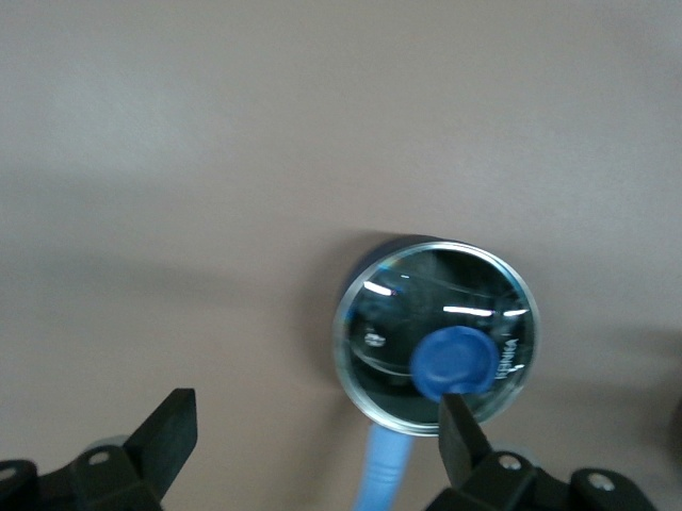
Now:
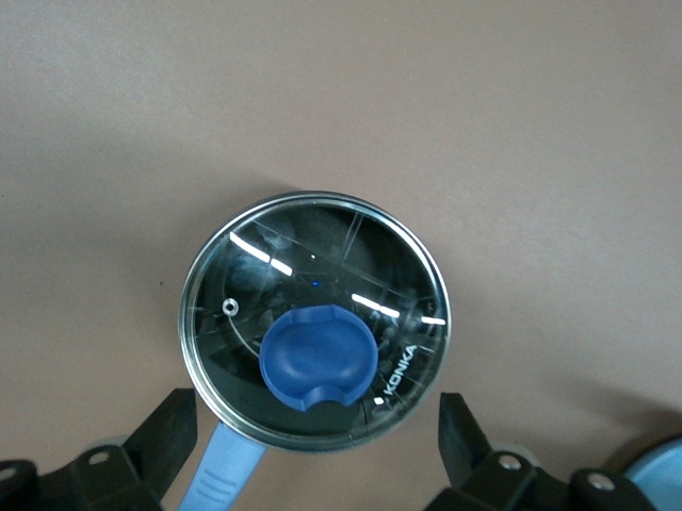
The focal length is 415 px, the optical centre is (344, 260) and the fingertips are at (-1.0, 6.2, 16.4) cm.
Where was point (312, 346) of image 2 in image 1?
[448, 357]
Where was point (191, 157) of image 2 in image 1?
[301, 227]
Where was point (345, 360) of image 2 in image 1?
[473, 362]
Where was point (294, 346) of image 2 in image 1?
[435, 360]
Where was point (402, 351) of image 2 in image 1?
[503, 345]
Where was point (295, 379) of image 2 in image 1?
[441, 383]
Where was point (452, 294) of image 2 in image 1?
[530, 286]
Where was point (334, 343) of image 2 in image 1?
[463, 352]
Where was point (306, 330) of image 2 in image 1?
[441, 347]
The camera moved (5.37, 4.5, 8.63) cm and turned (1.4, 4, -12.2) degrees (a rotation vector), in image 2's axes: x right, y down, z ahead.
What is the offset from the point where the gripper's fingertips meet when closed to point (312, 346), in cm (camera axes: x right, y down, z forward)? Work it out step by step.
In image 1: (448, 357)
Lens distortion: small
Corrected for the turn = (448, 357) rotated by (-1.4, -4, 12.2) degrees = (395, 383)
Shift in x = 395 - 312 = 83 px
Pixels from centre = 395 - 344 = 51 px
Depth = (focal length × move right - pixels from centre × move ahead) / shift = (415 × 5.37 - 51 × 8.63) / 83 = (2228.55 - 440.13) / 83 = 1788.42 / 83 = 21.5 cm
Right of the camera = (x - centre x) × depth / focal length = (312 - 344) × 21.5 / 415 = -1.7 cm
Down from the camera = (y - centre y) × depth / focal length = (346 - 260) × 21.5 / 415 = 4.5 cm
Offset = (right, down, depth) - fingertips = (-1.7, 4.5, 21.5) - (-1.0, 6.2, 16.4) = (-0.7, -1.7, 5.1) cm
Between the fingers? no
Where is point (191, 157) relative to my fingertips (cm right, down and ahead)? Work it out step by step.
In image 1: (301, 227)
Lens distortion: small
Corrected for the turn = (301, 227) rotated by (-1.4, -4, 12.2) degrees = (279, 225)
Shift in x = 279 - 191 = 88 px
Pixels from centre = 279 - 344 = -65 px
Depth = (focal length × move right - pixels from centre × move ahead) / shift = (415 × 5.37 - (-65) × 8.63) / 88 = (2228.55 - (-560.95)) / 88 = 2789.5 / 88 = 31.7 cm
Right of the camera = (x - centre x) × depth / focal length = (191 - 344) × 31.7 / 415 = -11.7 cm
Down from the camera = (y - centre y) × depth / focal length = (157 - 260) × 31.7 / 415 = -7.9 cm
Offset = (right, down, depth) - fingertips = (-11.7, -7.9, 31.7) - (-1.0, 6.2, 16.4) = (-10.7, -14.1, 15.3) cm
Between the fingers? no
